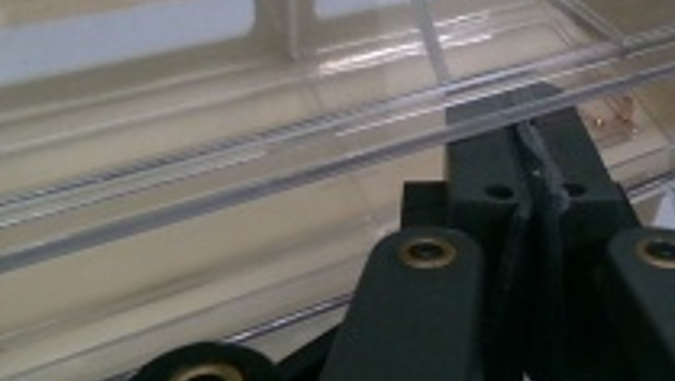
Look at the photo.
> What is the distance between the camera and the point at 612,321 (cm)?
7.0 cm.
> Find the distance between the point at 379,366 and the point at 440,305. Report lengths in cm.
1.0 cm.
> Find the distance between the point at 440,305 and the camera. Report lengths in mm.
66 mm.
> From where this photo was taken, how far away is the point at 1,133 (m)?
0.242 m.
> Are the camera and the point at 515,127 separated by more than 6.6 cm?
Yes.
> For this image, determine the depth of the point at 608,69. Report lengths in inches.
3.9 in.
